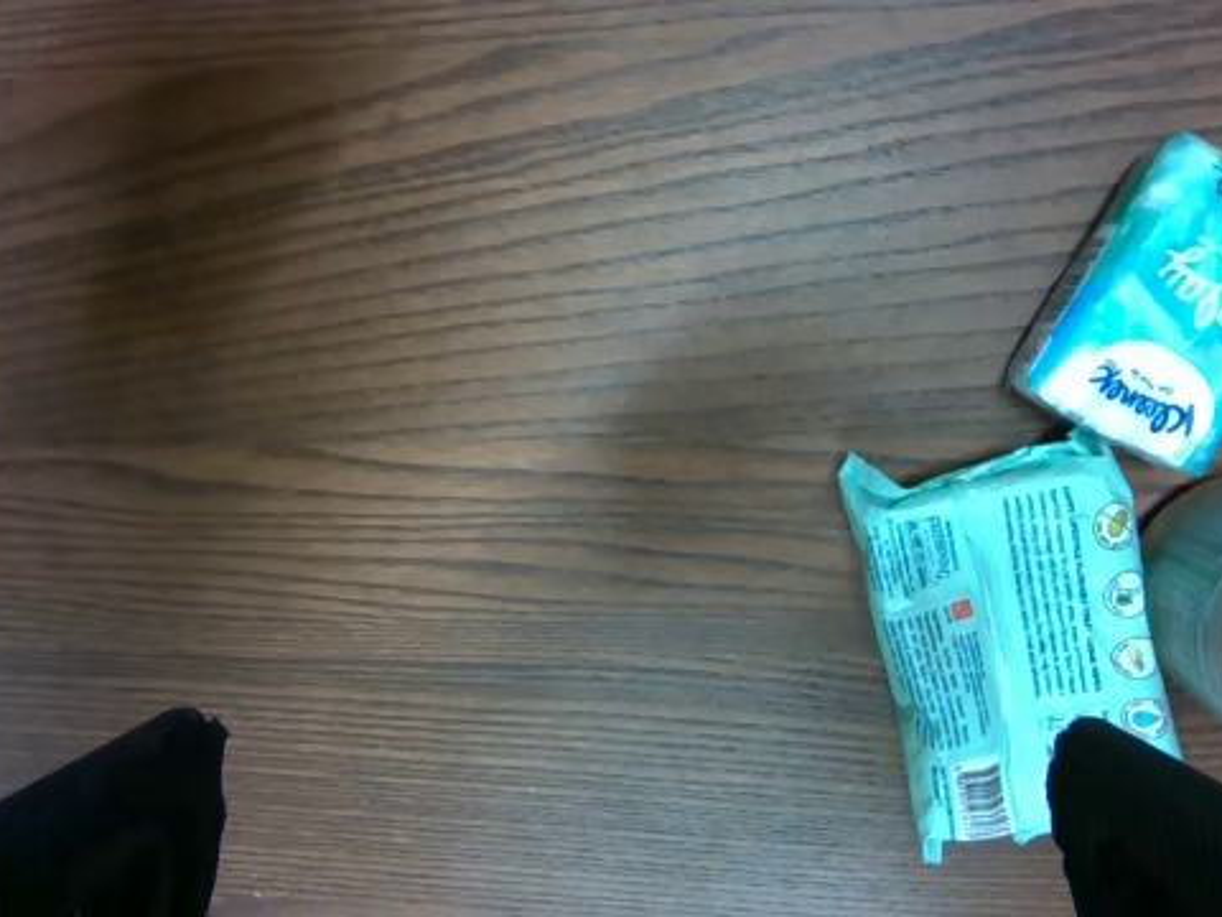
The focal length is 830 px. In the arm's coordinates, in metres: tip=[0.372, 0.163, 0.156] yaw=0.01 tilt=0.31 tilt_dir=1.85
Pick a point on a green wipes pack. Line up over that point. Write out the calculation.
Green wipes pack: pixel (1001, 548)
Where the gripper would land: (705, 500)
Gap right in the picture ~ 0.080 m
Gap up in the picture ~ -0.006 m
Picture right, in the arm's axes = (cos(yaw), sin(yaw)) = (cos(0.01), sin(0.01)) = (1.000, 0.010)
Picture up, in the arm's axes = (-sin(yaw), cos(yaw)) = (-0.010, 1.000)
Move = gap right * picture right + gap up * picture up = 0.080 * (1.000, 0.010) + (-0.006) * (-0.010, 1.000) = (0.080, -0.005) m
Target = tip + move = (0.372, 0.163) + (0.080, -0.005) = (0.452, 0.158) m
Length of the move = sqrt(0.080**2 + (-0.005)**2) = 0.080 m
Lined up to begin with (within 0.02 m)? 0.080 >= 0.02, so no
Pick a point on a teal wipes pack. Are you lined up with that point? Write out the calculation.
Teal wipes pack: pixel (1205, 263)
Where the gripper would land: (705, 500)
Gap right in the picture ~ 0.126 m
Gap up in the picture ~ 0.069 m
Picture right, in the arm's axes = (cos(yaw), sin(yaw)) = (cos(0.01), sin(0.01)) = (1.000, 0.010)
Picture up, in the arm's axes = (-sin(yaw), cos(yaw)) = (-0.010, 1.000)
Move = gap right * picture right + gap up * picture up = 0.126 * (1.000, 0.010) + 0.069 * (-0.010, 1.000) = (0.125, 0.070) m
Target = tip + move = (0.372, 0.163) + (0.125, 0.070) = (0.497, 0.233) m
Length of the move = sqrt(0.125**2 + 0.070**2) = 0.143 m
Lined up (within 0.02 m)? 0.143 >= 0.02, so no
